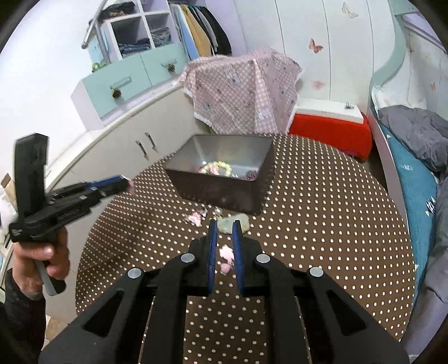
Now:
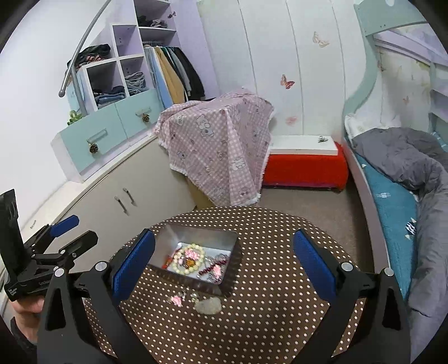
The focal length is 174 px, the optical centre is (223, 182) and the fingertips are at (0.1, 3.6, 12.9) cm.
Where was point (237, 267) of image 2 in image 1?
[269, 184]
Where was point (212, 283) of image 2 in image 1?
[245, 181]
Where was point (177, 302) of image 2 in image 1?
[195, 221]
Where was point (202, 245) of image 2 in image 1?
[229, 162]
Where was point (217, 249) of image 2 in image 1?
[245, 167]
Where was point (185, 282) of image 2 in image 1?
[209, 197]
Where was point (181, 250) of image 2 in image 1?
[205, 167]
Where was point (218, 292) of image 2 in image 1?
[247, 207]
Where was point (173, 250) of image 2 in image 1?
[196, 167]
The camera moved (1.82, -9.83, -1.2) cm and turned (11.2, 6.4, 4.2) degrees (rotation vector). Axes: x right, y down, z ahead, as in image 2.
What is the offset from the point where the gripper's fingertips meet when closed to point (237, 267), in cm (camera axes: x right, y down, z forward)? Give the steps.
Same point in image 1: (269, 184)
Lens distortion: too large to triangulate
Estimated depth ≈ 26.9 cm
Right of the camera ≈ 2.5 cm
Down from the camera ≈ 14.4 cm
From the fingertips = (right, down, depth) - fingertips = (2.5, 14.4, 26.9) - (0.1, 3.6, 12.9) = (2.4, 10.8, 14.0) cm
Between the fingers? no
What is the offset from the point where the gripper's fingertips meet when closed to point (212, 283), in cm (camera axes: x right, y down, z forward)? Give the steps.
Same point in image 1: (245, 181)
Lens distortion: too large to triangulate
Estimated depth ≈ 20.1 cm
Right of the camera ≈ -1.4 cm
Down from the camera ≈ 13.3 cm
From the fingertips = (right, down, depth) - fingertips = (-1.4, 13.3, 20.1) - (0.1, 3.6, 12.9) = (-1.5, 9.7, 7.2) cm
Between the fingers? no
